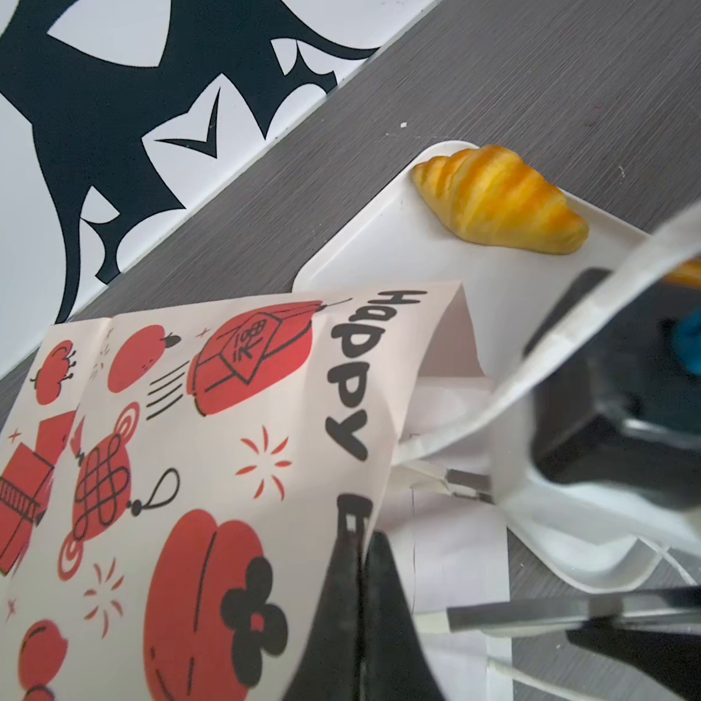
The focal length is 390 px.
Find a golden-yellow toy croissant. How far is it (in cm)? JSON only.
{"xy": [500, 200], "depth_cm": 30.1}
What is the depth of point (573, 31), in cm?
42.0
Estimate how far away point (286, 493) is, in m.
0.11
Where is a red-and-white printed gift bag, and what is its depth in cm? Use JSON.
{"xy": [208, 453], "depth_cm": 12.6}
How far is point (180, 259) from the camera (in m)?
0.40
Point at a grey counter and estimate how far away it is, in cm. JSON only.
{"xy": [574, 76], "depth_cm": 39.4}
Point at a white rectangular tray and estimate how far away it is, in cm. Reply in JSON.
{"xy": [366, 258], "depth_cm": 35.2}
